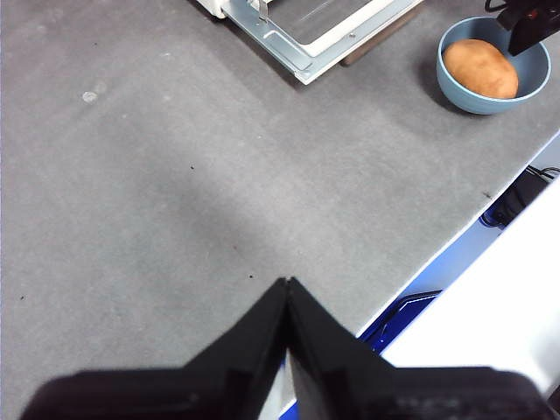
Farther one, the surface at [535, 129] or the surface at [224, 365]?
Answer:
surface at [535, 129]
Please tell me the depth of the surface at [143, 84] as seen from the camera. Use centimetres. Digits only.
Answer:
50.6
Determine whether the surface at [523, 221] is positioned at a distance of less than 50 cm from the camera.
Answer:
Yes
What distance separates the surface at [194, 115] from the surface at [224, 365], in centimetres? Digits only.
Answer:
44.5
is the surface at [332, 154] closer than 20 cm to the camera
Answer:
No
